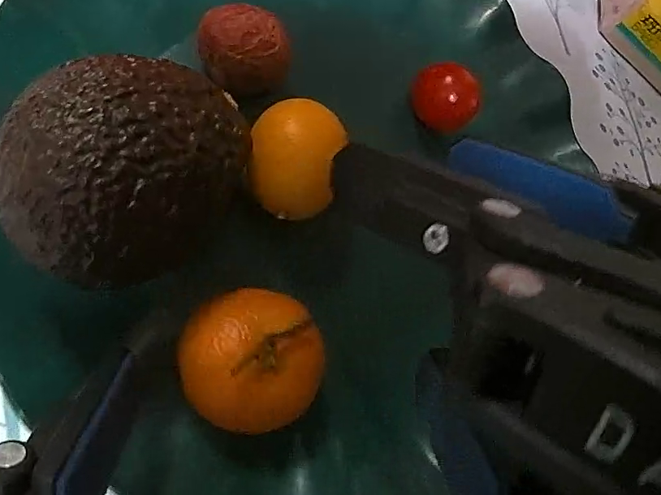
Is the dark avocado closer to the image's right edge than to its left edge?
[1] no [2] yes
1

Is it a mistake to try to cover the cherry tomato near x=447, y=96 with a cloth cut exactly to the outline of the dark avocado?
[1] yes [2] no
2

If a detector's box for the dark avocado landed squarely on the wrinkled brown fruit near x=245, y=48, is the box displaced to the right or left of where it belongs?
[1] right [2] left
1

In a mirrored copy of this image, which would be further right, the mandarin near x=252, y=360 or the cherry tomato near x=447, y=96?
[1] the cherry tomato [2] the mandarin
2

Which of the wrinkled brown fruit near x=245, y=48 or the dark avocado would leave more free room in a box after being packed?
[1] the dark avocado [2] the wrinkled brown fruit
2

Which one, the mandarin near x=252, y=360 or the cherry tomato near x=447, y=96, is not the rightmost of the two?
[1] the cherry tomato [2] the mandarin
2

